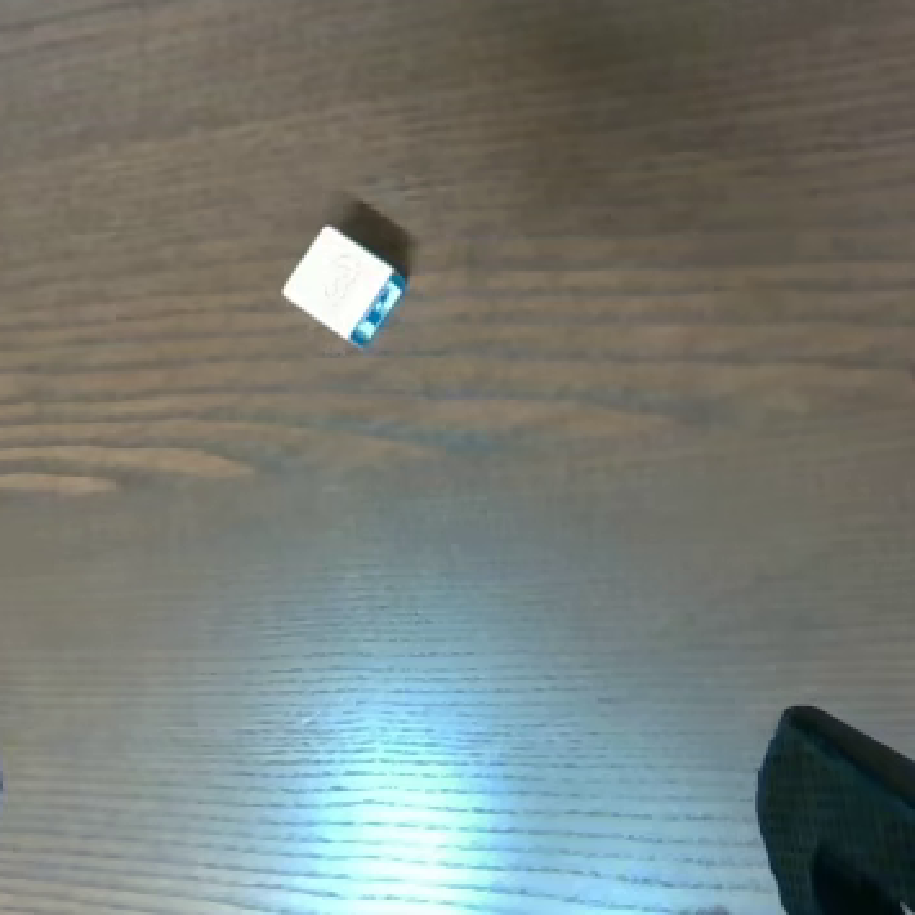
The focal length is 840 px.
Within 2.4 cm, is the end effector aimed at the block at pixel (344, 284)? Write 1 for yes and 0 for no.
1
